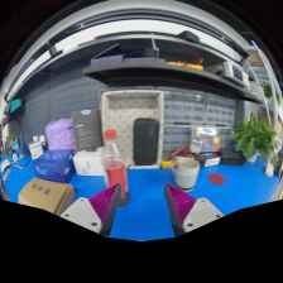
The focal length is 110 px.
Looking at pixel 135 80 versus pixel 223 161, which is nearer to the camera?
pixel 223 161

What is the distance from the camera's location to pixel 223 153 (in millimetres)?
473

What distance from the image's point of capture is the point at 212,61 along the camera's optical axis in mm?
463

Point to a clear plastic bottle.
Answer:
[115, 171]

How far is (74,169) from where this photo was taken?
0.455 m

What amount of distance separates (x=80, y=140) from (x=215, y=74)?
2.251 ft

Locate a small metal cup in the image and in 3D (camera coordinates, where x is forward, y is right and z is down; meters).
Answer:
(187,173), at (0.322, 0.146, 0.105)

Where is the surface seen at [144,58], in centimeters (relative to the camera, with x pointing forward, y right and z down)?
(39.3, 1.1, -36.8)

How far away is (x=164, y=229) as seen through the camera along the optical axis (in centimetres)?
21.3

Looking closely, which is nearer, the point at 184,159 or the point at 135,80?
the point at 184,159

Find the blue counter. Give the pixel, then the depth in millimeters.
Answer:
(145, 208), 290 millimeters

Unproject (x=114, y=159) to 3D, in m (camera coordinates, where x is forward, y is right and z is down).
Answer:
(0.256, -0.067, 0.045)

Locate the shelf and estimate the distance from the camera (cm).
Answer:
(158,68), 34.2 cm

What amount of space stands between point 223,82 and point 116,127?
55.9 cm

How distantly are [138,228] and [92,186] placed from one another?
0.249m

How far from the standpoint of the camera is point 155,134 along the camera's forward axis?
0.462 metres

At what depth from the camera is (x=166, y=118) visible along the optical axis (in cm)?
53.2

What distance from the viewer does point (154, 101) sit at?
1.603 feet

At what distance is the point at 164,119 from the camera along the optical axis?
0.534 meters

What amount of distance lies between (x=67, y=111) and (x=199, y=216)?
0.868 meters

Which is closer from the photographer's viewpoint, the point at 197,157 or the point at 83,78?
the point at 197,157
